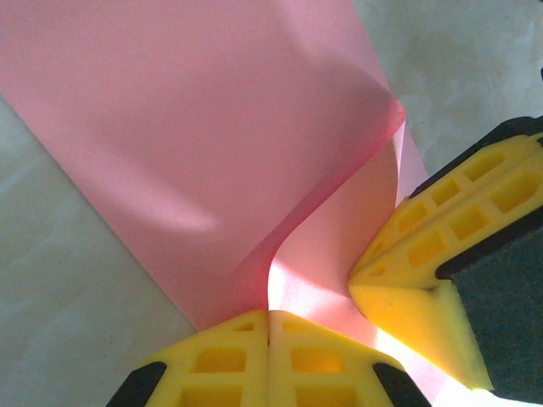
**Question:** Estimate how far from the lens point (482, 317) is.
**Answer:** 70 mm

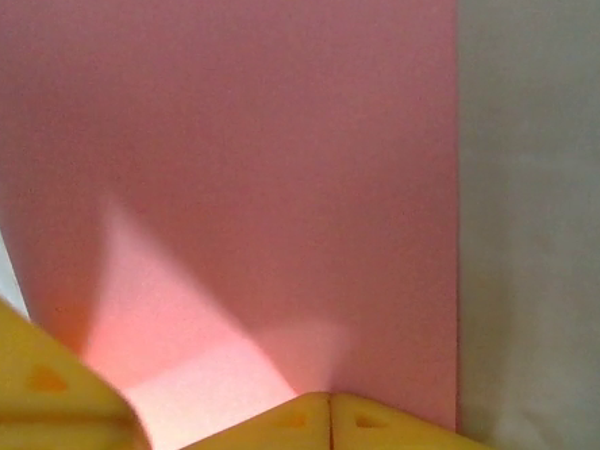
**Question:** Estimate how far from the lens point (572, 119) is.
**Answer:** 53 mm

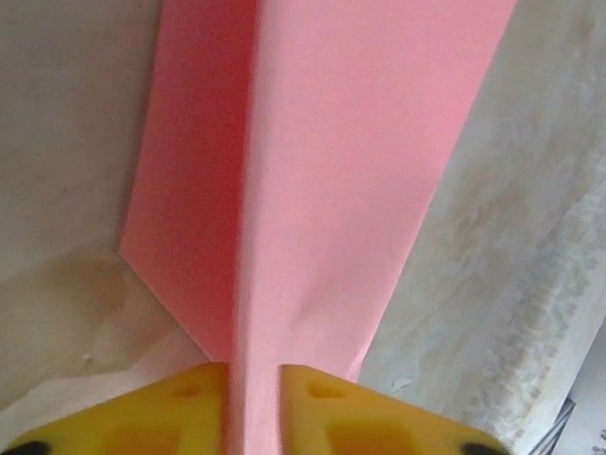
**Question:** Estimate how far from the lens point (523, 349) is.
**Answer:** 346 mm

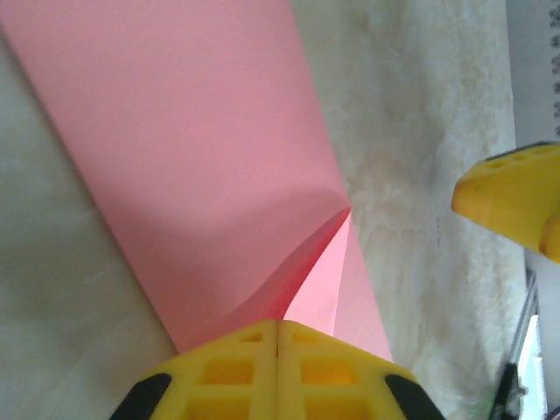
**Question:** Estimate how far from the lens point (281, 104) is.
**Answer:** 127 mm

